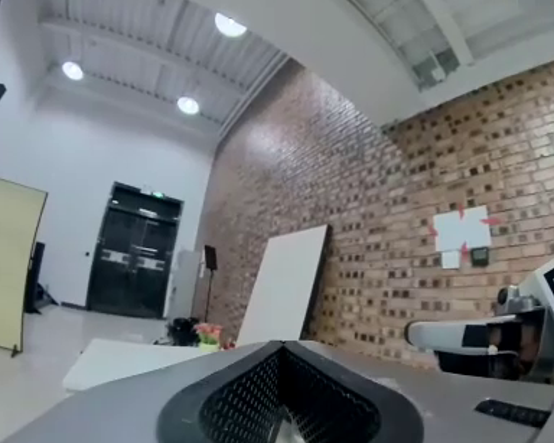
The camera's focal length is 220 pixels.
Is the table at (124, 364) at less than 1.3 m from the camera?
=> yes
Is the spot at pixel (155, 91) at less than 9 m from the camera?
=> yes
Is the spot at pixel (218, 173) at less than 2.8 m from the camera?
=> no
